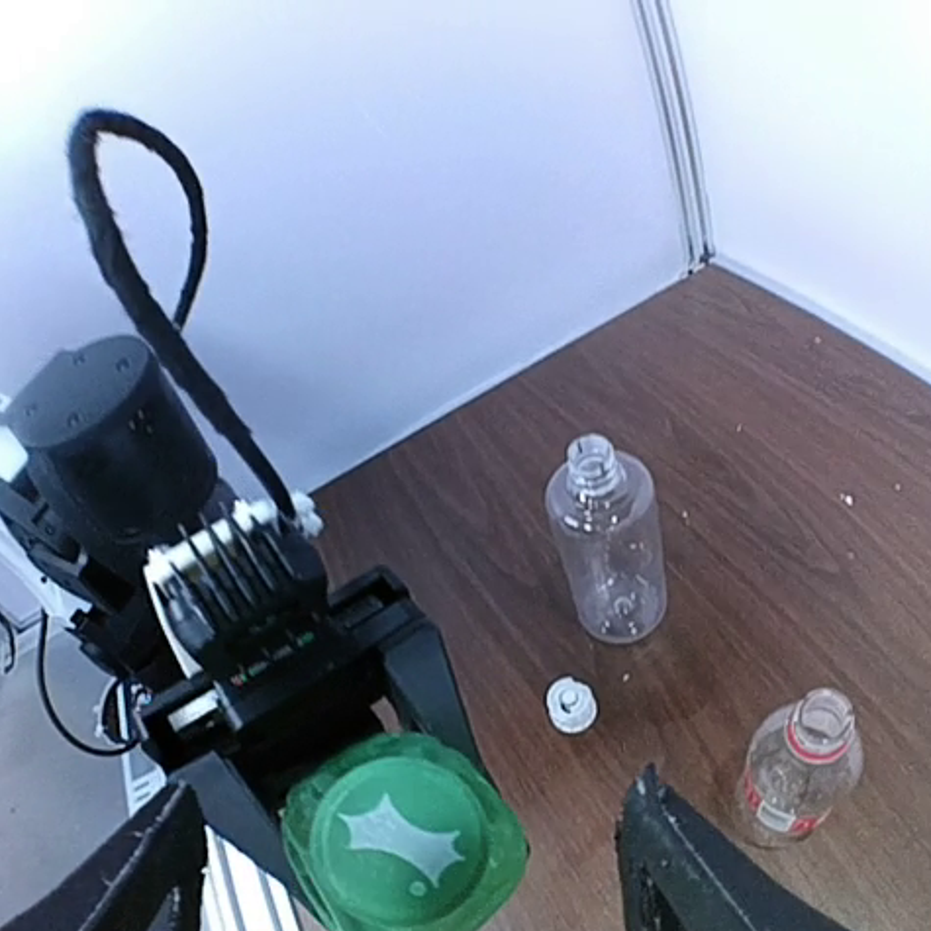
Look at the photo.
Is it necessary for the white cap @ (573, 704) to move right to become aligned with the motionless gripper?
no
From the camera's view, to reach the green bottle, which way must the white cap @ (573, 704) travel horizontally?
left
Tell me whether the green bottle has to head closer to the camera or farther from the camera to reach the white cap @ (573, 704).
farther
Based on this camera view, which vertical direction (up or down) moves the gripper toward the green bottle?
down
